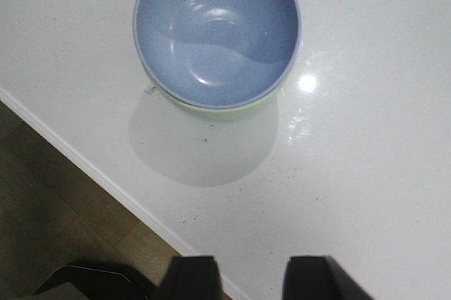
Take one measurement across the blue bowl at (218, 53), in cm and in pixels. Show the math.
Actual size: about 12.7 cm
Edge pixels: (139, 53), (294, 53)
Size in pixels = 294 - 139 = 155 px
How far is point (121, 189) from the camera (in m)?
0.354
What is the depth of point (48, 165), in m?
1.127
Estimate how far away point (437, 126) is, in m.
0.377
